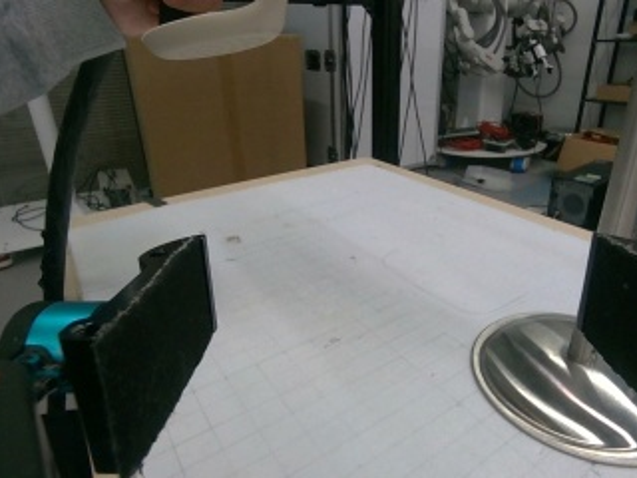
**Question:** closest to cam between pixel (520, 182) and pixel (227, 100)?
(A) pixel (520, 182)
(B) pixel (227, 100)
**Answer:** (B) pixel (227, 100)

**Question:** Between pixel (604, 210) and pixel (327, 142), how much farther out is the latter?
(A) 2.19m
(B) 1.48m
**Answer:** (A) 2.19m

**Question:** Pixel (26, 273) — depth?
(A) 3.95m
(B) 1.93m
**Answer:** (B) 1.93m

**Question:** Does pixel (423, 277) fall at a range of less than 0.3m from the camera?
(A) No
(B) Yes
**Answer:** (A) No

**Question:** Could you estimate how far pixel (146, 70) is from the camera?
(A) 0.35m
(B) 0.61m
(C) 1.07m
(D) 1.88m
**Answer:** (D) 1.88m

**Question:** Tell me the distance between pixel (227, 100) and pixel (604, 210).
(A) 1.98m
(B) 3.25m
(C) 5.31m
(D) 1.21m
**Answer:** (A) 1.98m

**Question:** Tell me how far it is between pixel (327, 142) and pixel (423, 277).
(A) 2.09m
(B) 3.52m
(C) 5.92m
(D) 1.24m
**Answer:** (A) 2.09m

